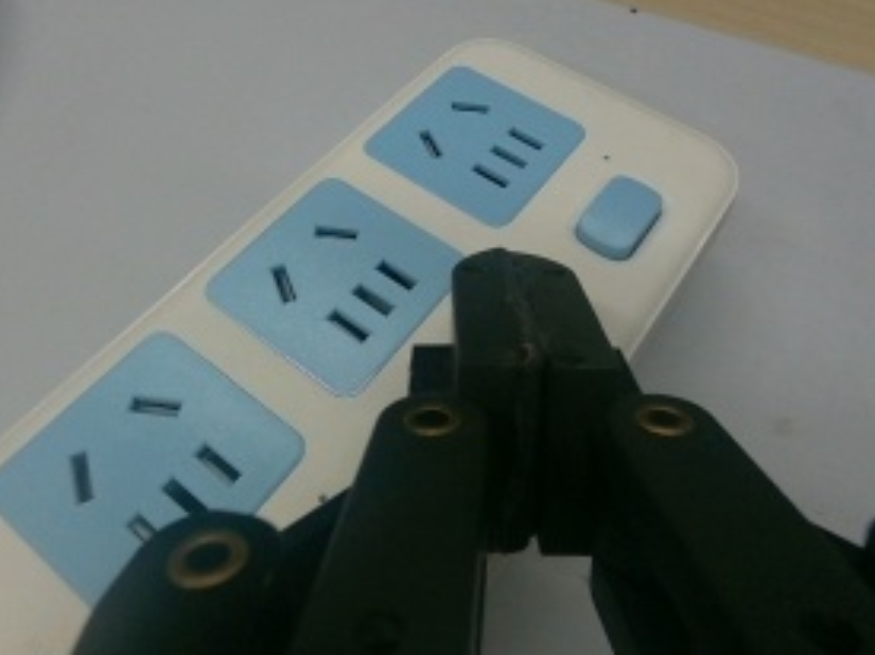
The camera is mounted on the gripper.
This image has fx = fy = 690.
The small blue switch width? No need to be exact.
Approx. 11mm.
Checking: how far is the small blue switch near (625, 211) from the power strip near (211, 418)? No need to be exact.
Approx. 81mm.
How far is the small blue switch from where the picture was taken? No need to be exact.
Approx. 129mm.
